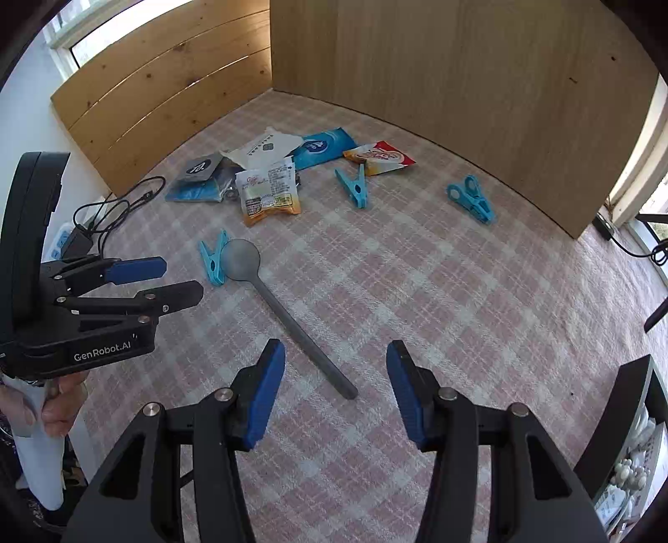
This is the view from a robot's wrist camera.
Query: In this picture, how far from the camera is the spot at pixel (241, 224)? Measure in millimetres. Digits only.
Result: 241
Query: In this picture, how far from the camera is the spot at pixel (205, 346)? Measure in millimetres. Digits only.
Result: 190
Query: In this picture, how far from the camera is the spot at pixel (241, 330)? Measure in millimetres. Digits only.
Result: 193
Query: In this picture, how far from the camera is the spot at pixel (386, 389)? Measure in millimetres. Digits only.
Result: 161
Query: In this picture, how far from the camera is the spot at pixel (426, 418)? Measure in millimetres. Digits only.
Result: 69
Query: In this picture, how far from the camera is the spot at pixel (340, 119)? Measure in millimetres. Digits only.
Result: 308
